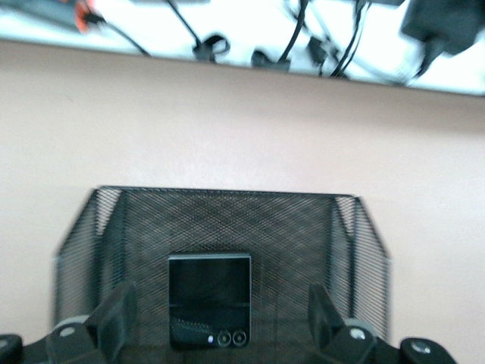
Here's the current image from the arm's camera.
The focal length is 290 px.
Edge to edge, the small squarish black phone located at (209, 300) spans 0.08 m.
Looking through the camera, the small squarish black phone located at (209, 300) is about 0.27 m away.
